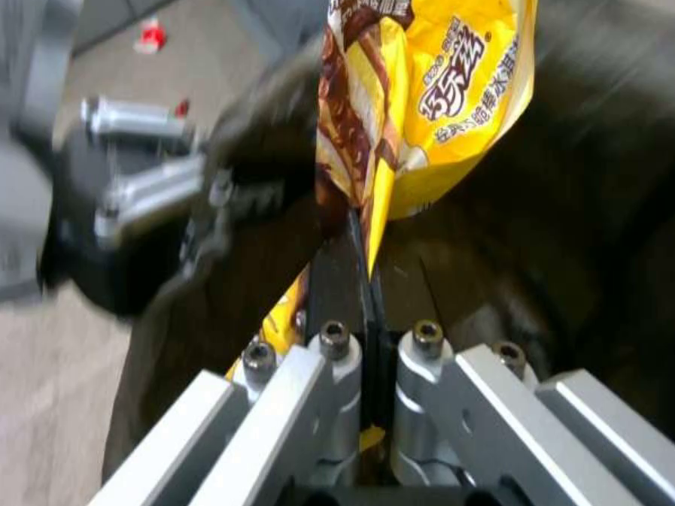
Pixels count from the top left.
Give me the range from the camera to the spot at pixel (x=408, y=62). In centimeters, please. 12.8 centimeters
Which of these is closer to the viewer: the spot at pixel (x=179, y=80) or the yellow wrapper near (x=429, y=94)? the yellow wrapper near (x=429, y=94)
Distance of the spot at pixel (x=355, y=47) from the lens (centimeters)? 13.3 centimeters
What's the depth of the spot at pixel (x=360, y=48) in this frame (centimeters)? 13.3 centimeters
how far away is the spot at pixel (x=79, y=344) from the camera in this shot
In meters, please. 0.806 meters
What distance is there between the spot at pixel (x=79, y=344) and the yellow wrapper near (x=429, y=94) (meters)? 0.928 meters
